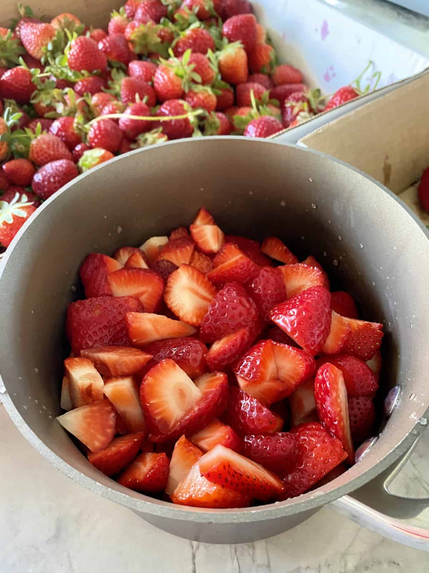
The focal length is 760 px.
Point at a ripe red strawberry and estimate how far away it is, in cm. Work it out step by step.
Pixel: (333, 405)
Opposite edges: (323, 365), (348, 462)
Size in the image = sqrt((348 - 323)^2 + (462 - 365)^2) = 100 px
True size: about 4.3 cm
Depth = focal length * true size / size in the image = 760 * 4.3 / 100 = 32.7 cm
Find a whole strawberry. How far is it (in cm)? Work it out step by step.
Pixel: (53, 177)
Opposite edges: (33, 190), (74, 163)
Size in the image = sqrt((74 - 33)^2 + (190 - 163)^2) = 49 px
True size: about 2.9 cm
Depth = focal length * true size / size in the image = 760 * 2.9 / 49 = 45.0 cm
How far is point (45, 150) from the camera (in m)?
0.470
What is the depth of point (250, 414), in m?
0.323
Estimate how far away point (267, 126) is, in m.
0.486
